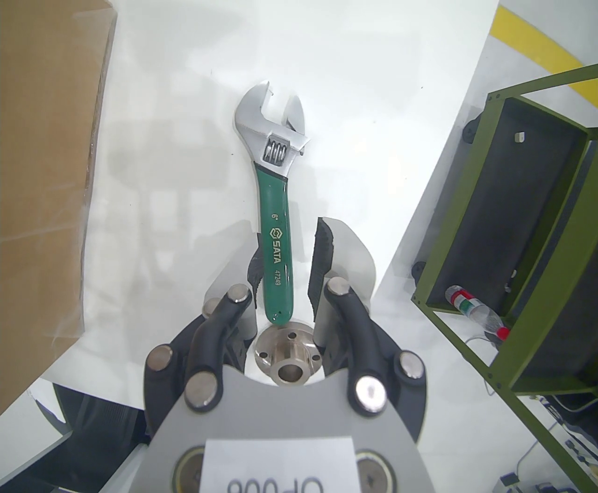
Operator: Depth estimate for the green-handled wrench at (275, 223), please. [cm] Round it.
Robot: 14 centimetres
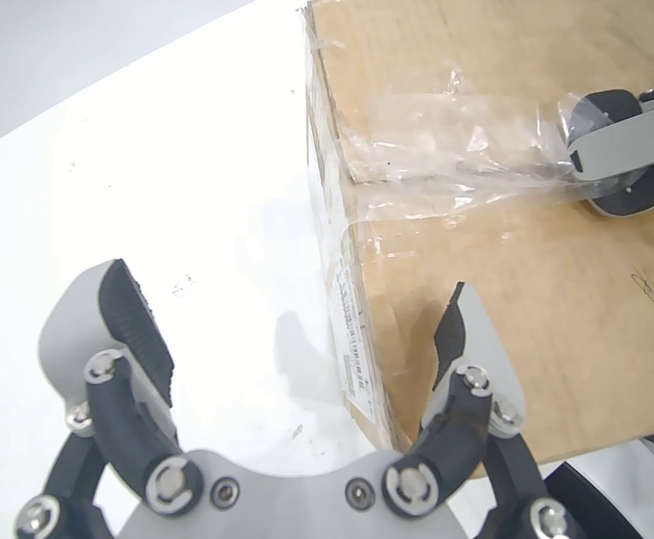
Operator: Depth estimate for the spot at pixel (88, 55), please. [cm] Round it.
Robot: 109 centimetres
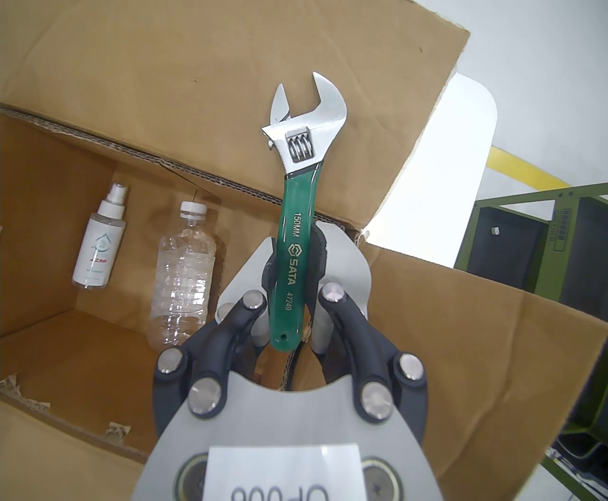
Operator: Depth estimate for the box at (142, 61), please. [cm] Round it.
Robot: 13 centimetres
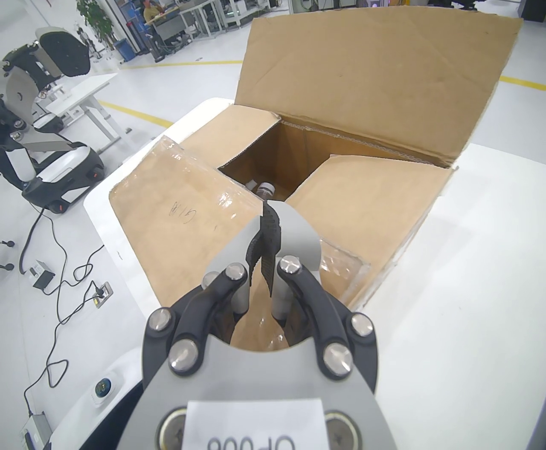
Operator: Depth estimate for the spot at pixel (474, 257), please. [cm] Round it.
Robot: 25 centimetres
